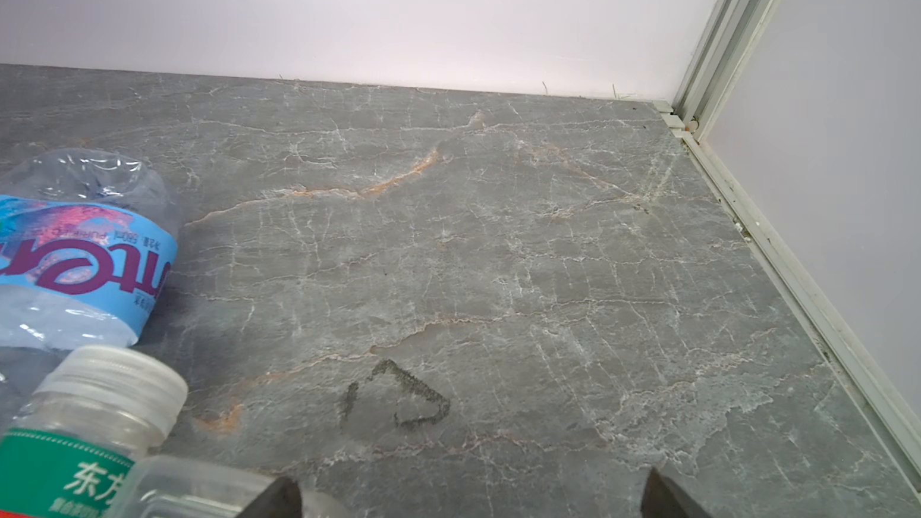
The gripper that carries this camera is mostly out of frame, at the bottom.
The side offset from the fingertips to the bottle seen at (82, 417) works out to 131 millimetres left.
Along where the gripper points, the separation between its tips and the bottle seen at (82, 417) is 37 millimetres.
